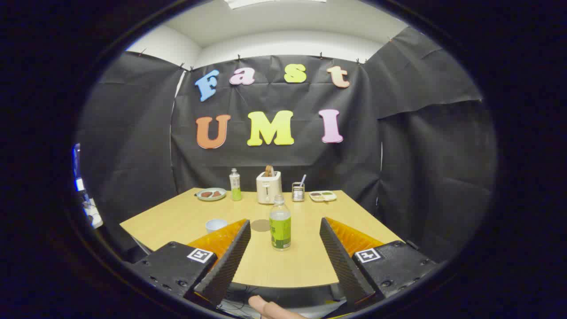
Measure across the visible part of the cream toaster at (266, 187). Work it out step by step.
True size: about 13.2 cm
Edges: (257, 188), (281, 186)
Apparent size = sqrt((281 - 257)^2 + (188 - 186)^2) = 24 px
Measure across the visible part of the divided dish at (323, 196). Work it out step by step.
True size: about 15.8 cm
Edges: (309, 196), (336, 195)
Apparent size = sqrt((336 - 309)^2 + (196 - 195)^2) = 27 px
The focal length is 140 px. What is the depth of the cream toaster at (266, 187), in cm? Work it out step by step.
Distance from the camera = focal length * true size / apparent size = 140 * 13.2 / 24 = 77.0 cm
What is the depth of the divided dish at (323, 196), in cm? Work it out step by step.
Distance from the camera = focal length * true size / apparent size = 140 * 15.8 / 27 = 81.9 cm
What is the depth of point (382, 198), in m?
0.924
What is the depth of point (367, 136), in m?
0.986
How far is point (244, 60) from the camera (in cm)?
98.6
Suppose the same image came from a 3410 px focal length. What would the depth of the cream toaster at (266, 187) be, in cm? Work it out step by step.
Distance from the camera = focal length * true size / apparent size = 3410 * 13.2 / 24 = 1875.5 cm
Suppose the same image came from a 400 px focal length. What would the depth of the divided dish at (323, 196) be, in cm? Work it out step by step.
Distance from the camera = focal length * true size / apparent size = 400 * 15.8 / 27 = 234.1 cm
